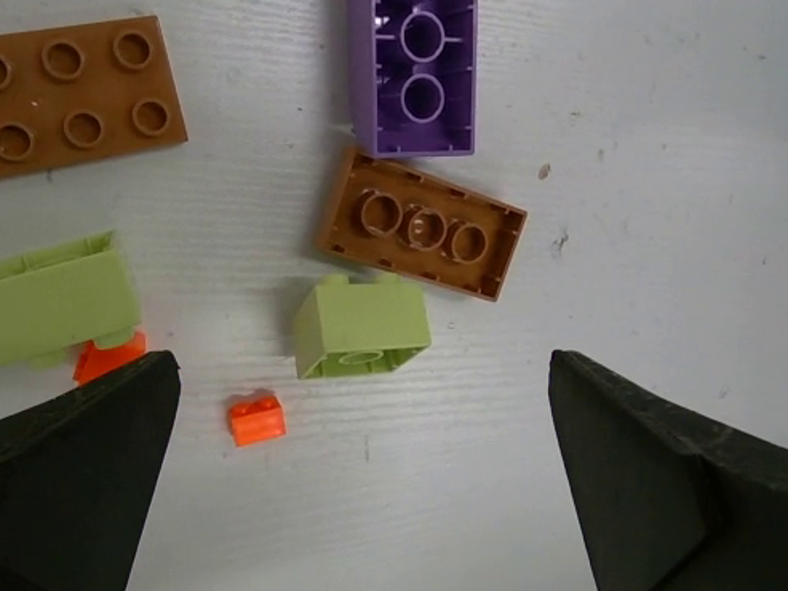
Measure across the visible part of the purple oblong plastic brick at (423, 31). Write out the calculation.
Actual span ≈ 3.4 cm
Edges: (350, 31), (475, 31)
Apparent span = 475 - 350 = 125 px
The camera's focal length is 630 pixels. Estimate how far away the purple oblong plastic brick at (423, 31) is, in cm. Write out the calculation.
Distance from the camera = focal length × actual span / apparent span = 630 × 3.4 / 125 = 17.1 cm
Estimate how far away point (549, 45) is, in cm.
20.6
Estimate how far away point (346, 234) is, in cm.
18.7
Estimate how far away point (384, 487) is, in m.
0.223
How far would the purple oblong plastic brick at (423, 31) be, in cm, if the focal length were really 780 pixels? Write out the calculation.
Distance from the camera = focal length × actual span / apparent span = 780 × 3.4 / 125 = 21.2 cm
